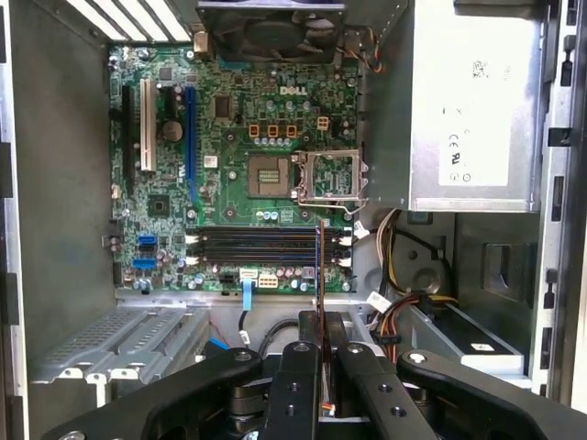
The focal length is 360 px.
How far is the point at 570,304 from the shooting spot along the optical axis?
214 mm

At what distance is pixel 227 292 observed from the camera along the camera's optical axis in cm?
38.6

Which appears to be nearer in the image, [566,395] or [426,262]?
[566,395]

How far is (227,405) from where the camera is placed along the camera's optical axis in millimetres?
103

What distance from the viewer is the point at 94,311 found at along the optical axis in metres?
0.34

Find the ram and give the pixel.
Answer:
(320, 265)

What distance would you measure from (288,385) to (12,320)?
21.2 cm

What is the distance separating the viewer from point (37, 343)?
0.26 meters

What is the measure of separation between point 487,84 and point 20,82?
0.31 m

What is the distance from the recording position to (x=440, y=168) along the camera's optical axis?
0.725ft

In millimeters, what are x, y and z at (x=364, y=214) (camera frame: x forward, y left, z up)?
(376, -73, 11)

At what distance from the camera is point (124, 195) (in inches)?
14.37

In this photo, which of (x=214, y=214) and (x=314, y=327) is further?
(x=214, y=214)

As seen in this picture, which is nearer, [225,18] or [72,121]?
[225,18]

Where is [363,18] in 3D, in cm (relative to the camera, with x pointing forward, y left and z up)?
(27.5, -5.3, 15.7)

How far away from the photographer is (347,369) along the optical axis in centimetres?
10.4

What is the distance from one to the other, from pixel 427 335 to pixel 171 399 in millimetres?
246

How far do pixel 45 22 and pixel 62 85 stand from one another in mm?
45
